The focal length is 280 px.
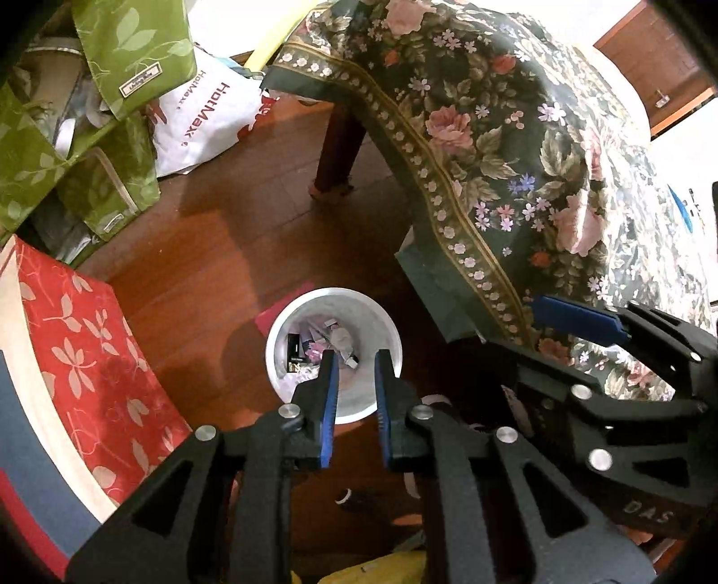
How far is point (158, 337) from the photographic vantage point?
17.90 inches

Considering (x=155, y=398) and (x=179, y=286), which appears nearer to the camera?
(x=155, y=398)

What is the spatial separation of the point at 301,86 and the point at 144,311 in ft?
1.712

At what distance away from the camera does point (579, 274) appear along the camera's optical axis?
0.627ft

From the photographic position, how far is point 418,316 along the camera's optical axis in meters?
0.617

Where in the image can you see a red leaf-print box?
[90, 360]

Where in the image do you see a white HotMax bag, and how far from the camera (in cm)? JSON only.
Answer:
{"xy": [207, 117], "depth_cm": 45.1}

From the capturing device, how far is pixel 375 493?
496 mm

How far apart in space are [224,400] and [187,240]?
34.8cm

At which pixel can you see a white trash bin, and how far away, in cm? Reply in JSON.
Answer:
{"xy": [278, 333], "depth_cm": 35.1}

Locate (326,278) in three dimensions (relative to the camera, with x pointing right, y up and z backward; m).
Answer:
(-0.071, 0.024, -0.581)

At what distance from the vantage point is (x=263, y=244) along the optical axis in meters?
0.559

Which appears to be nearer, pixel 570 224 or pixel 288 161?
pixel 570 224

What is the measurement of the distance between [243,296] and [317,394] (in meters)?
0.489

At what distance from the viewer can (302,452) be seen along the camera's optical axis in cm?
6.6

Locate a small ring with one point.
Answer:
[343,497]

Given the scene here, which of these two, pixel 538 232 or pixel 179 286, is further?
pixel 179 286

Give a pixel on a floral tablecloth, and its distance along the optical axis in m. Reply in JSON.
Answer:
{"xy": [494, 157], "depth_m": 0.193}

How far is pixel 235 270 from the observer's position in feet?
1.744

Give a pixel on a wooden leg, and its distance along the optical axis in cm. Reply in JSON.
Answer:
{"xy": [337, 148], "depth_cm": 46.1}

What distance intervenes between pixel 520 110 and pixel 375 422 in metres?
0.579

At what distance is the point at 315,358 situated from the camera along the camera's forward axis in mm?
495

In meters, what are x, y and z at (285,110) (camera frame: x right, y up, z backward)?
(-0.214, 0.516, -0.651)
